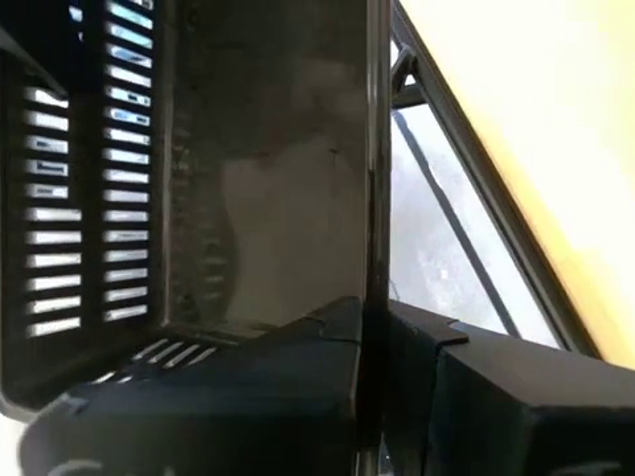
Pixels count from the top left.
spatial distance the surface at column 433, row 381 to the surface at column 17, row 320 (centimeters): 11.8
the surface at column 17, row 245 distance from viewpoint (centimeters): 12.1
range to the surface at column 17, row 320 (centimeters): 12.2
